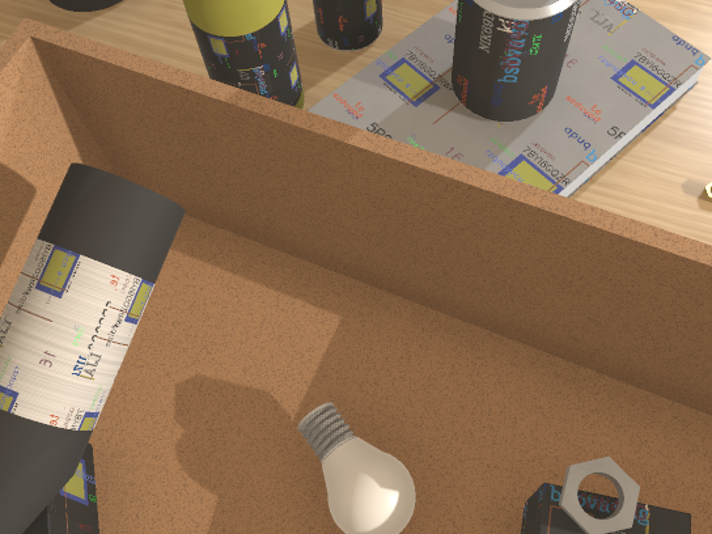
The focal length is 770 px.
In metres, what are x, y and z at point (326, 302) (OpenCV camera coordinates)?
(-0.020, 0.024, 0.514)

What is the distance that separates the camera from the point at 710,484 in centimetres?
45.4

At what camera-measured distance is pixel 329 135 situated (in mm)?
369

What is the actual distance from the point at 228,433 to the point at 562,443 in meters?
0.202

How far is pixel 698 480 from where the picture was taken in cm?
45.5

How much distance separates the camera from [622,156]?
552 mm

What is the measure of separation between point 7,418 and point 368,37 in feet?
1.266

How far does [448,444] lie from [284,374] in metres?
0.110

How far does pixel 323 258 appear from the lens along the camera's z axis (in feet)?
1.673

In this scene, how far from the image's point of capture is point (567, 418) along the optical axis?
47.4 cm

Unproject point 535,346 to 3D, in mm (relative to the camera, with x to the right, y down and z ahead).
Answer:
(113, 50, 489)

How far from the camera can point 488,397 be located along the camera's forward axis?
482mm

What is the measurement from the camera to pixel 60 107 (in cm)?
45.3
